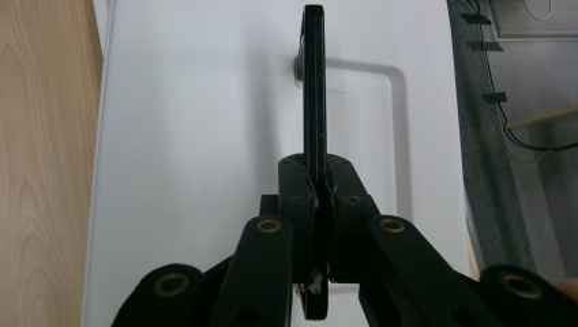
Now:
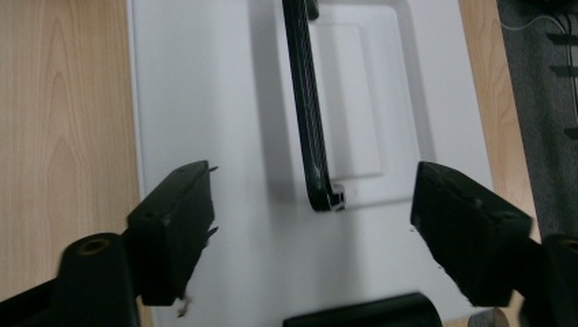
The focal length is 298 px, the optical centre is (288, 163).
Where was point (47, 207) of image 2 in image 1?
out of view
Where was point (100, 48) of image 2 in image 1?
out of view
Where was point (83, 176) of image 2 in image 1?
[34, 80]
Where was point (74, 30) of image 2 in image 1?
out of view
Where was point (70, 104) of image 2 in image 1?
[12, 15]
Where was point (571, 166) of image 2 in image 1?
[490, 126]
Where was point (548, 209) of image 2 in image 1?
[475, 163]
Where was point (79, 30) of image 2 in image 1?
out of view
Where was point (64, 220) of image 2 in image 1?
[17, 119]
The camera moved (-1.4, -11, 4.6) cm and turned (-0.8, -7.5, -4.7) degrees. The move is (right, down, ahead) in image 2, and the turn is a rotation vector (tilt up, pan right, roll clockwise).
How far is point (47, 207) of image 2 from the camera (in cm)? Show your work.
Same point in image 1: out of view, so can't triangulate
Depth ≈ 24.7 cm
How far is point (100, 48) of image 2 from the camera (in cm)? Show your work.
Same point in image 1: out of view, so can't triangulate
Depth ≈ 26.9 cm
